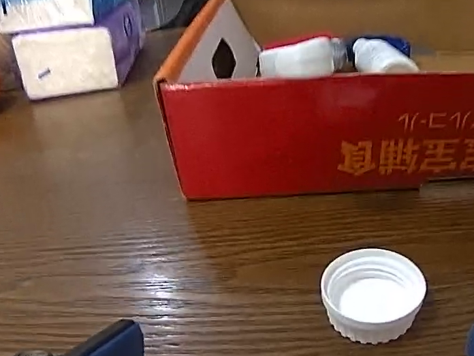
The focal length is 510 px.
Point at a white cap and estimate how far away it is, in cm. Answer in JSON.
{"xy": [373, 294], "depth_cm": 20.3}
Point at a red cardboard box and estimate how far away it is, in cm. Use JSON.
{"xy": [377, 139], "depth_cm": 25.8}
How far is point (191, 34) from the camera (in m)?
0.304
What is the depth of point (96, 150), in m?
0.343
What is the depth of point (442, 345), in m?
0.192
